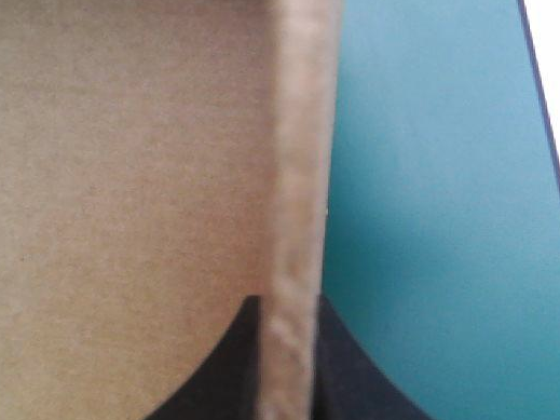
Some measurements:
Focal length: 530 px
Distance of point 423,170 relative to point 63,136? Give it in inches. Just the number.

5

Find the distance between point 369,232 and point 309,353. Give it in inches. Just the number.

4

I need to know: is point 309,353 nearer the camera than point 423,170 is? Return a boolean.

true

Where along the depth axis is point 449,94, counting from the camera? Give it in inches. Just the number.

7

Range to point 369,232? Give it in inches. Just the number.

8

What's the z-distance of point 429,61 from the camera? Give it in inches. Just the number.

7

